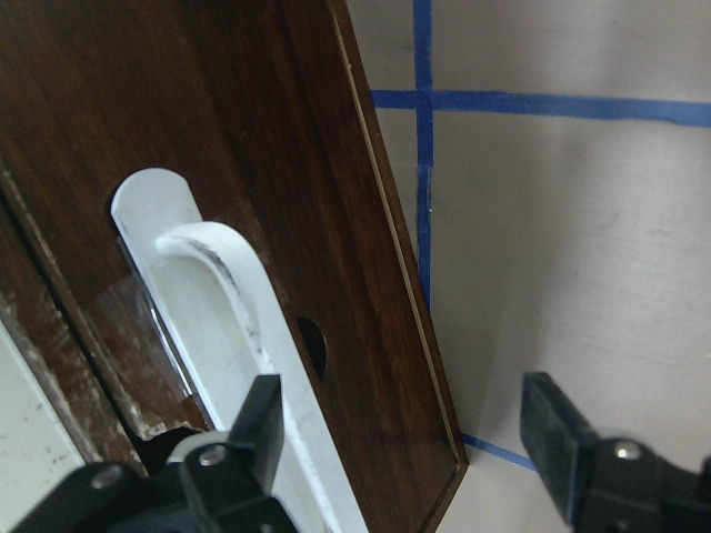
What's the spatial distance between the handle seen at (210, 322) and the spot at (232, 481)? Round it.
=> 10 centimetres
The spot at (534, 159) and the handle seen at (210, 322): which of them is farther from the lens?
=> The spot at (534, 159)
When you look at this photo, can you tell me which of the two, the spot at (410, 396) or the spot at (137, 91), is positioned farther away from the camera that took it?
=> The spot at (410, 396)
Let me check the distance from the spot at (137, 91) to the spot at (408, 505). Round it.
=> 27 centimetres
